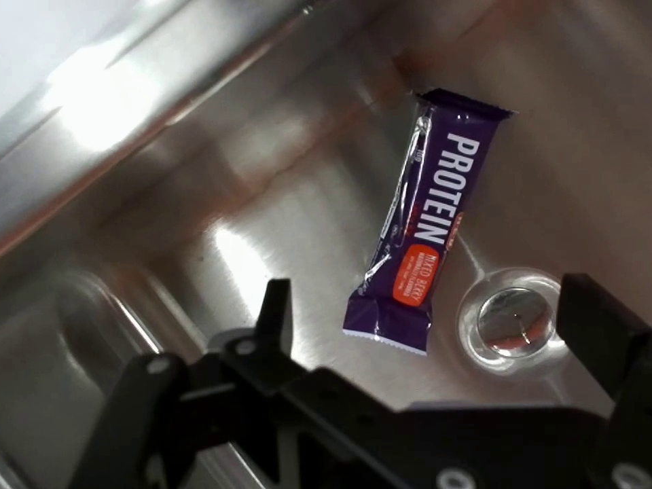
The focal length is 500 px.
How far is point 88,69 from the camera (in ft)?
0.529

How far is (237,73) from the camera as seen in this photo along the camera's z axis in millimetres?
163

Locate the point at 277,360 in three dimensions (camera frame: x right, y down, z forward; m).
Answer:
(-0.011, 0.026, 0.112)

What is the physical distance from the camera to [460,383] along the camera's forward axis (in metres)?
0.294

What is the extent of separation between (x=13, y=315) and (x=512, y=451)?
0.720 ft

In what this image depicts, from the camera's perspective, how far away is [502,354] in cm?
28.8

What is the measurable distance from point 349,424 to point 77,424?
193 millimetres

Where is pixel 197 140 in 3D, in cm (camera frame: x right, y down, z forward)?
(-6.8, -5.5, 26.3)

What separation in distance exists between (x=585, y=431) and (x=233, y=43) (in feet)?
0.455

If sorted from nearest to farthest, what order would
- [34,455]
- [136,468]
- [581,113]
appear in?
[136,468], [34,455], [581,113]

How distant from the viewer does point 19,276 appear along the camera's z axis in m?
0.227

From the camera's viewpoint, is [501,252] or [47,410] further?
[501,252]

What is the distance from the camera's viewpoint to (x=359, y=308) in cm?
27.7

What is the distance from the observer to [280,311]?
0.443 ft

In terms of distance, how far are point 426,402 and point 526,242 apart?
110mm

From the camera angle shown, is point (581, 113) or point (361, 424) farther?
point (581, 113)

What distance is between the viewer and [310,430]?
0.089 m
